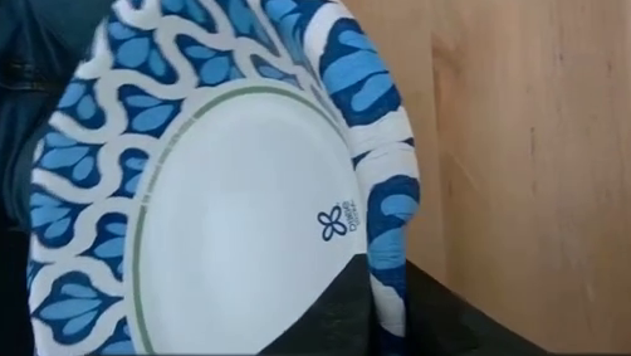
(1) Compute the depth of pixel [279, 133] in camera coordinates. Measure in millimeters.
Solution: 146
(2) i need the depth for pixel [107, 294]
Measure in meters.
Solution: 0.171
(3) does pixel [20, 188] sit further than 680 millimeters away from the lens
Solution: No
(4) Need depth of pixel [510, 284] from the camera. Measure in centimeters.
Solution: 10.4
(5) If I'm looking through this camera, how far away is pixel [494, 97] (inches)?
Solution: 4.5
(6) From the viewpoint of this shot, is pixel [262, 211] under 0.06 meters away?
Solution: No
